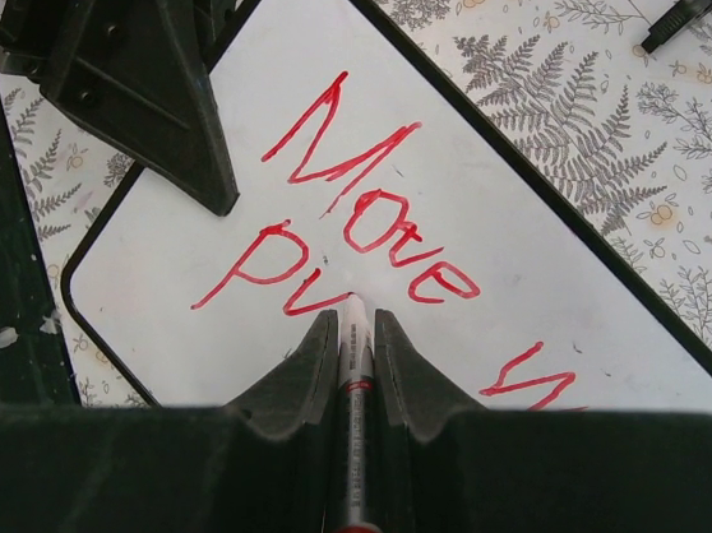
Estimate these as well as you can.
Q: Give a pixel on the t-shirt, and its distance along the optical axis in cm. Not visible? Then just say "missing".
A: missing
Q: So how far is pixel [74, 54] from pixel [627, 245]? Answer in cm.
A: Roughly 28.9 centimetres
